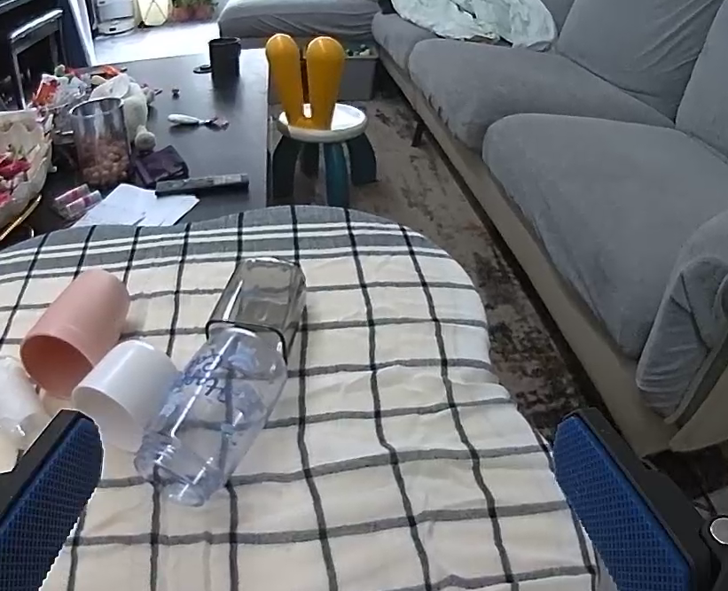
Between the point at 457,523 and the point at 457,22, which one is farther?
the point at 457,22

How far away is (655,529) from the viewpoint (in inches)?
2.81

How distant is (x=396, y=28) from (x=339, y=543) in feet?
6.67

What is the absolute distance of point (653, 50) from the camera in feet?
4.46

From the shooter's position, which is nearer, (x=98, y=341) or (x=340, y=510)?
(x=340, y=510)

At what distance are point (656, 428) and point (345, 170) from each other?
1.12m

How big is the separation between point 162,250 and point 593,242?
2.121ft

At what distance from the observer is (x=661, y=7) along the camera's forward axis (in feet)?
4.33

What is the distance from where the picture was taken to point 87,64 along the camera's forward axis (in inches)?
113.86

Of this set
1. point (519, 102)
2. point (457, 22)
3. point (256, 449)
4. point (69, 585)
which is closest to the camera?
point (69, 585)

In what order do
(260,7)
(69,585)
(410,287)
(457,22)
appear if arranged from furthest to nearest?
(260,7)
(457,22)
(410,287)
(69,585)

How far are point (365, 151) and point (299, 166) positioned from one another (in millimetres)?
231

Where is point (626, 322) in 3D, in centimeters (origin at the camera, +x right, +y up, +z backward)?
(38.5, -4.3, -73.7)

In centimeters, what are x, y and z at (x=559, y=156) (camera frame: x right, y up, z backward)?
(39.0, 26.9, -100.8)

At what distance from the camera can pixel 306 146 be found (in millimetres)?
1720

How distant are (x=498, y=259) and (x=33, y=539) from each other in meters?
1.43

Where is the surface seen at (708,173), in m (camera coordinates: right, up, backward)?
(0.763, 0.253, -1.010)

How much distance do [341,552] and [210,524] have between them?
90 mm

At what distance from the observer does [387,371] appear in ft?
1.50

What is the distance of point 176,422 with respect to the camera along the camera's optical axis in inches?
12.99

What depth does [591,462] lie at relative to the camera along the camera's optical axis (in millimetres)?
96

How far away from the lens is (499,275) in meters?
1.38

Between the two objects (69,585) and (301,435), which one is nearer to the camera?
(69,585)
